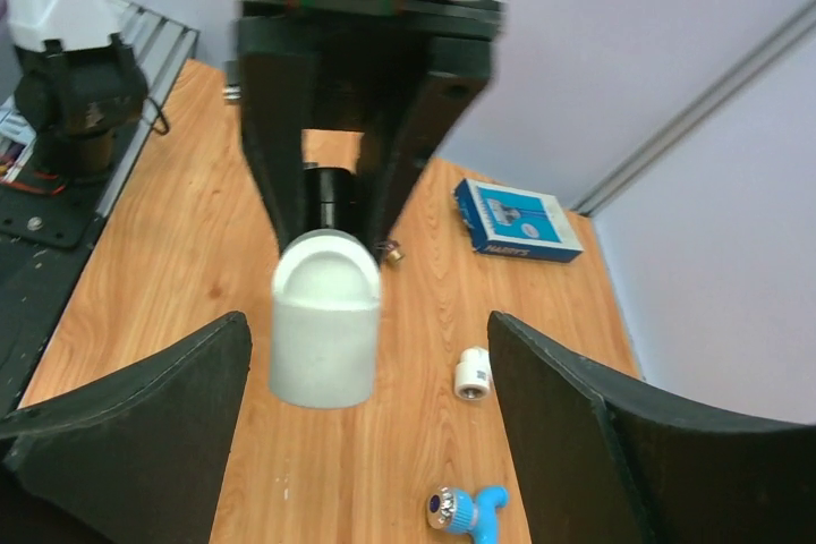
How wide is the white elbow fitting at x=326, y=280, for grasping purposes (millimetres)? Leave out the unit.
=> 31
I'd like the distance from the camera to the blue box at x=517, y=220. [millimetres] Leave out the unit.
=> 715
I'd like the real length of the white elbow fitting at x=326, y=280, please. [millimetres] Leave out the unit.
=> 58
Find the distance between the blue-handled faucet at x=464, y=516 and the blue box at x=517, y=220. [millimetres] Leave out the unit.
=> 431
